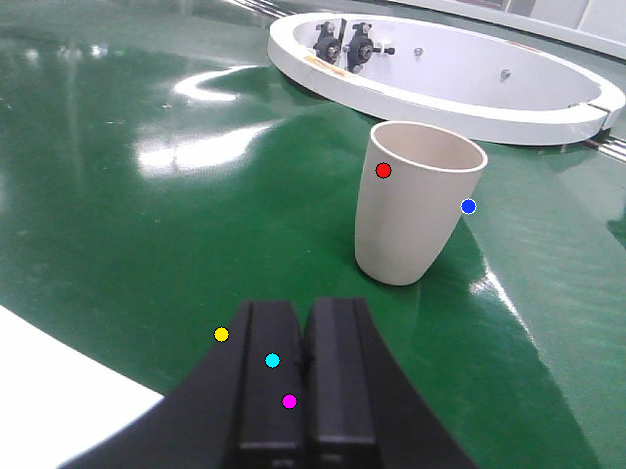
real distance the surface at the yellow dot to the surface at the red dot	223 millimeters
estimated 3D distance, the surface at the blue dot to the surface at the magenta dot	436 millimeters
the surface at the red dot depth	305 millimeters
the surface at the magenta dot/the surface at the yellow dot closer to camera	The surface at the magenta dot
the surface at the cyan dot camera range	91 millimeters
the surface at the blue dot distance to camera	480 millimeters
